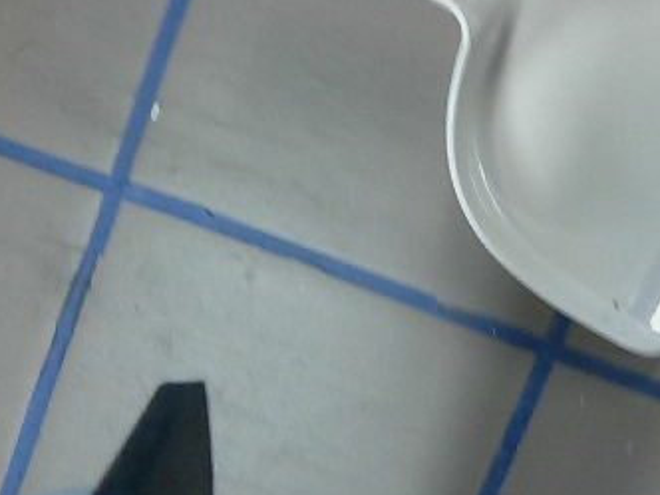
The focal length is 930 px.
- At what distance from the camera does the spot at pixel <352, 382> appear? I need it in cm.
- approx. 49.1 cm
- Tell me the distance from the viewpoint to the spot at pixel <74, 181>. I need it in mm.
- approx. 496 mm
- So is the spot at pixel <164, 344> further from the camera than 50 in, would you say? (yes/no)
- no
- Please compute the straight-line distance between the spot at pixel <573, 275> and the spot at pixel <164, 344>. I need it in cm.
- approx. 21.6 cm
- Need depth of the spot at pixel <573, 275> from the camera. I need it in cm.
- approx. 45.6 cm
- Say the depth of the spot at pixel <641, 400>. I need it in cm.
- approx. 46.9 cm
